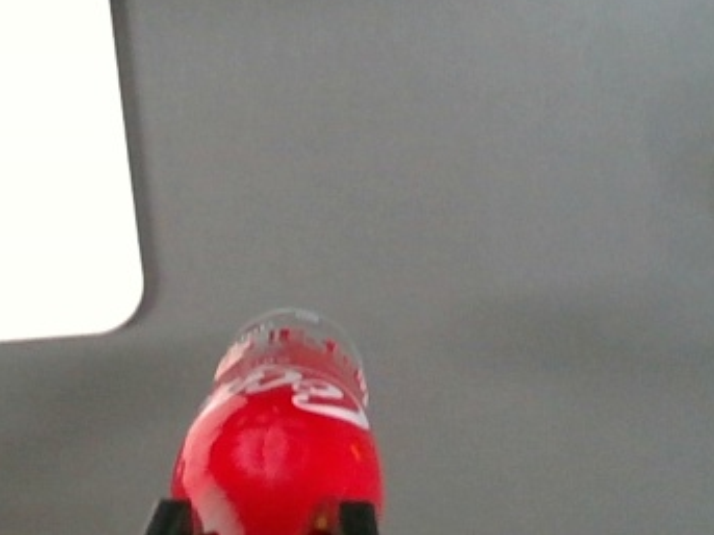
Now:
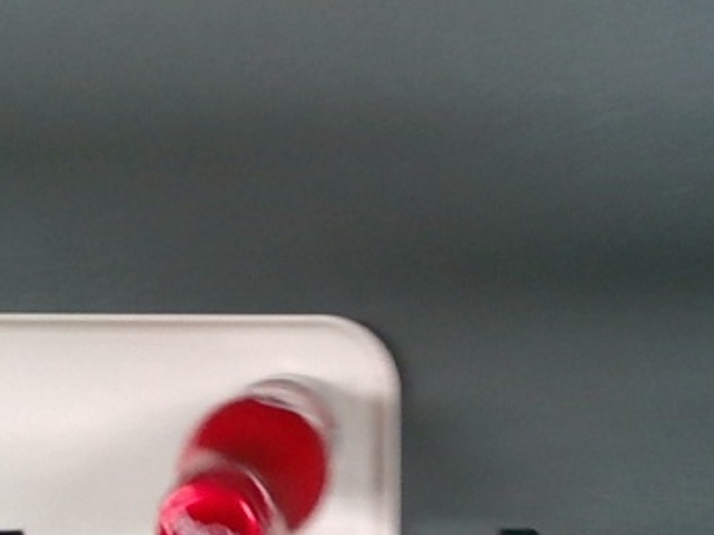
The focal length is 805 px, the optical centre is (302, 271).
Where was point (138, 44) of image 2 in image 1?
out of view
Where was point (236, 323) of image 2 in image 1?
out of view
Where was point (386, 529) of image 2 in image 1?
[115, 71]
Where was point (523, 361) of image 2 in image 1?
out of view
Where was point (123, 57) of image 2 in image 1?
out of view
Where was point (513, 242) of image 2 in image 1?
out of view
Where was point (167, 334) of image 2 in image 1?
out of view
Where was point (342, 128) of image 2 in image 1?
out of view
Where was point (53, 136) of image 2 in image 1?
out of view
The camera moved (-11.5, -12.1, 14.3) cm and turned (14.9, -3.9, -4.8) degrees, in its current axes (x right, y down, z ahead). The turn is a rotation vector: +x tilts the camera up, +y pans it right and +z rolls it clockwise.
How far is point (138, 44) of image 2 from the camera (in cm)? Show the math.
Same point in image 1: out of view, so can't triangulate
Depth ≈ 39.8 cm
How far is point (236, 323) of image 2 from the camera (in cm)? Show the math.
Same point in image 1: out of view, so can't triangulate
Depth ≈ 38.7 cm
